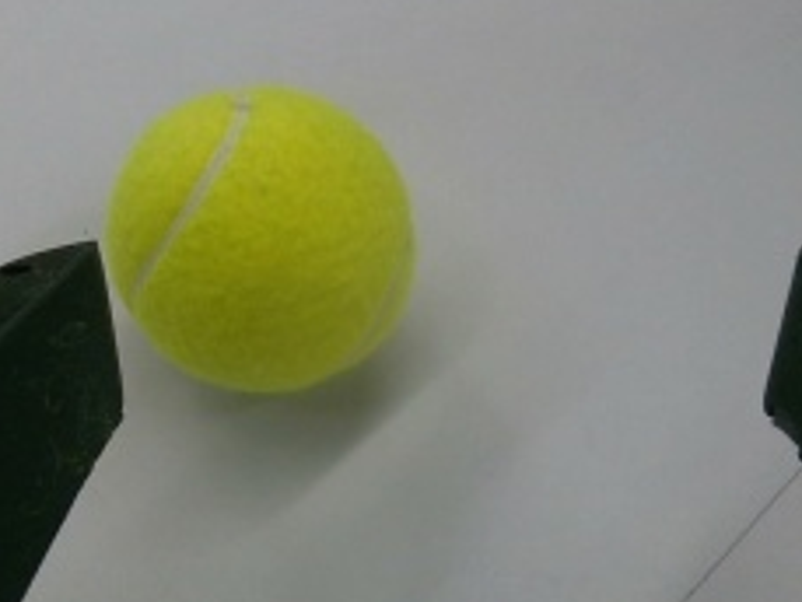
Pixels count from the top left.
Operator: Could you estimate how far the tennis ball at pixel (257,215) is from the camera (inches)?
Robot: about 5.5in
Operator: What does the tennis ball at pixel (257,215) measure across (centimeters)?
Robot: about 6.1cm
